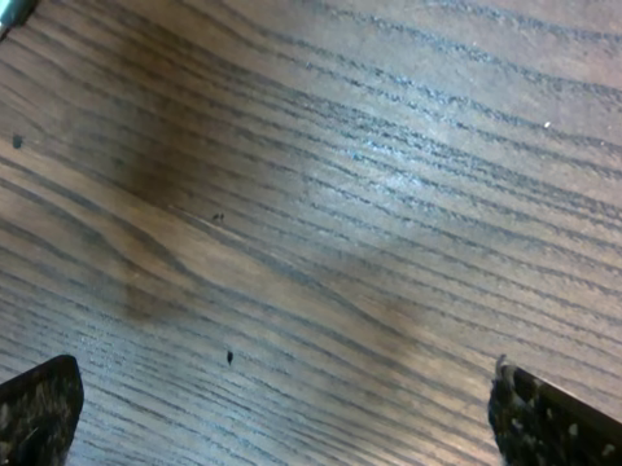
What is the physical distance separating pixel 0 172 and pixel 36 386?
2.21 inches

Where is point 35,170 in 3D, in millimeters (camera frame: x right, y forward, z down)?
(-69, 101, -16)

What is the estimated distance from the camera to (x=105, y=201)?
0.10 meters

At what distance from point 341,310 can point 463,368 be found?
4.4 centimetres

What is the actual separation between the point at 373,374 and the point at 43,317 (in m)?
0.10

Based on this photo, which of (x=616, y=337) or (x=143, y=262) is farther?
(x=616, y=337)

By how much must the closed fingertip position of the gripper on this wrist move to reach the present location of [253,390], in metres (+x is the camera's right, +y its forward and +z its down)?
(-0.012, 0.029, 0.013)

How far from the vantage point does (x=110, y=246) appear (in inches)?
4.25

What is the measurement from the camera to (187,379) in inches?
4.72

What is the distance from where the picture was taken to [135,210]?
10.7 cm

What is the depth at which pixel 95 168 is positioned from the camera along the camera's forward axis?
0.338 feet

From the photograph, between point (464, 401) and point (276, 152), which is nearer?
point (276, 152)

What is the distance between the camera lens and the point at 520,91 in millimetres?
114

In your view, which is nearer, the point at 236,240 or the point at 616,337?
the point at 236,240

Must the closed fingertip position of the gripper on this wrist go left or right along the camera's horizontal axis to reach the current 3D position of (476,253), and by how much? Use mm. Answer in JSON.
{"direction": "right", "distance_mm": 53}

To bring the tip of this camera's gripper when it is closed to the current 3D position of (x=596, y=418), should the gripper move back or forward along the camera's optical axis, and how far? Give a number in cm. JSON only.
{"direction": "back", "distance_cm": 2.5}

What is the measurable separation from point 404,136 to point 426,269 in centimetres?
3.8

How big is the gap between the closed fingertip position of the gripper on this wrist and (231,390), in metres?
0.04

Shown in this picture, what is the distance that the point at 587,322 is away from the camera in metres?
0.14

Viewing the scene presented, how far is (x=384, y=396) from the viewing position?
0.13m

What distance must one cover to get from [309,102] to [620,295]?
4.45 inches

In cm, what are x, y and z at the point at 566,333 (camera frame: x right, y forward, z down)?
(8.0, 13.4, 3.1)

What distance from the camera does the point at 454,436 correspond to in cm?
13.7

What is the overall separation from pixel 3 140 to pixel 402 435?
141 millimetres

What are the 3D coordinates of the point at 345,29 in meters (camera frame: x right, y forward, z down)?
(0.008, 0.104, -0.050)
